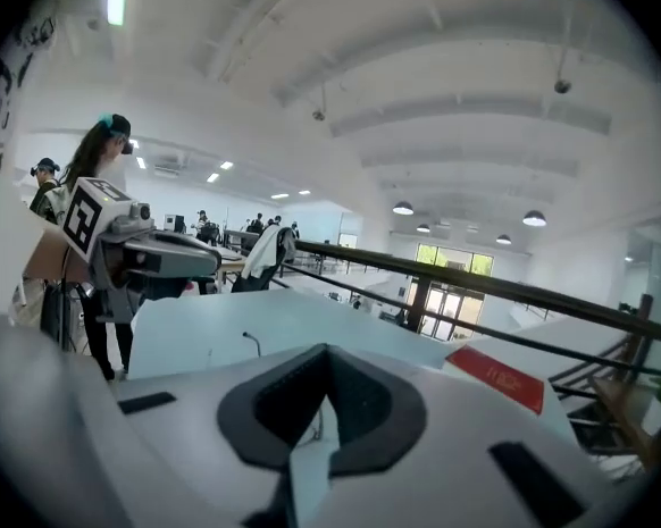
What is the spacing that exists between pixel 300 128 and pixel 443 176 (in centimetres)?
404.7

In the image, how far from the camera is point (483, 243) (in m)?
4.41

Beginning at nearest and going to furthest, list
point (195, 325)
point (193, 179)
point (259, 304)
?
1. point (195, 325)
2. point (259, 304)
3. point (193, 179)

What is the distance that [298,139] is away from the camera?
312.8 cm

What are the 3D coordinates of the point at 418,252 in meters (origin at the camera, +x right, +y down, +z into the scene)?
(3.262, -0.420, 5.905)

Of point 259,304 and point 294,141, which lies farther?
point 294,141

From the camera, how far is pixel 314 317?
66.0 centimetres

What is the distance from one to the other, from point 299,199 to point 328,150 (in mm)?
2290

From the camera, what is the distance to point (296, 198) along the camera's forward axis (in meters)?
5.72

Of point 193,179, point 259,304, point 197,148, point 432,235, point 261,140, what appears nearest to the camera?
point 259,304

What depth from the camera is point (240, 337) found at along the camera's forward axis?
432 millimetres

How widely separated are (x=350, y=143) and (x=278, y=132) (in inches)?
80.93

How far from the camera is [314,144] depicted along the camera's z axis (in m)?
3.44

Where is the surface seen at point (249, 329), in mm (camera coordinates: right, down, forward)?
(-252, 205, 484)

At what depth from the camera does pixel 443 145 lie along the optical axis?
312.8 cm

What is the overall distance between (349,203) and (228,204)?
3.92 metres

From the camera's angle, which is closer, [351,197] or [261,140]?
[261,140]

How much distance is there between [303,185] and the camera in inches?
141.11

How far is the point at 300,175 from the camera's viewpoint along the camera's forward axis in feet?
11.32

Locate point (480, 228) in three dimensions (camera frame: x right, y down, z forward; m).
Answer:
(4.875, -1.139, 4.411)

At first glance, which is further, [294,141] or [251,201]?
[251,201]

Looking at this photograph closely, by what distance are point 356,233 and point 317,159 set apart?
8.857ft

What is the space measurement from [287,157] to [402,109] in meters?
2.52
